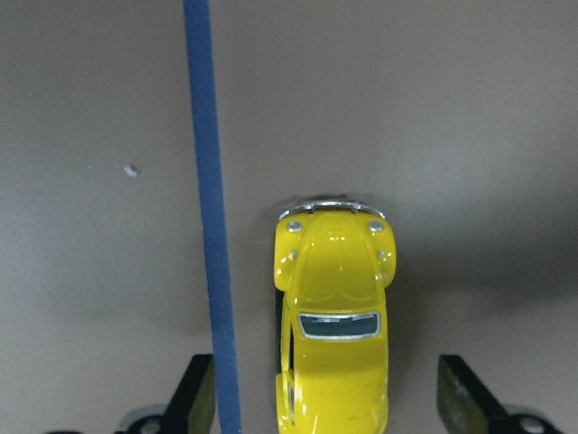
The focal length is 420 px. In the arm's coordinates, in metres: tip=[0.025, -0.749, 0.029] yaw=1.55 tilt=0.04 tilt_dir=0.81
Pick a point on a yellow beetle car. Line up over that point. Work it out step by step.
Yellow beetle car: at (334, 271)
Spot straight below the gripper: (323, 369)
Error right in the picture ≈ 0.004 m
Error up in the picture ≈ 0.038 m
Picture right, in the arm's axes = (cos(yaw), sin(yaw)) = (cos(1.55), sin(1.55)) = (0.021, 1.000)
Picture up, in the arm's axes = (-sin(yaw), cos(yaw)) = (-1.000, 0.021)
Move = error right × picture right + error up × picture up = 0.004 × (0.021, 1.000) + 0.038 × (-1.000, 0.021) = (-0.038, 0.005) m
New position = tip + move = (0.025, -0.749) + (-0.038, 0.005) = (-0.013, -0.744) m
Length of the move = √((-0.038)² + 0.005²) = 0.038 m
Already lined up (within 0.02 m)? 0.038 ≥ 0.02, so no
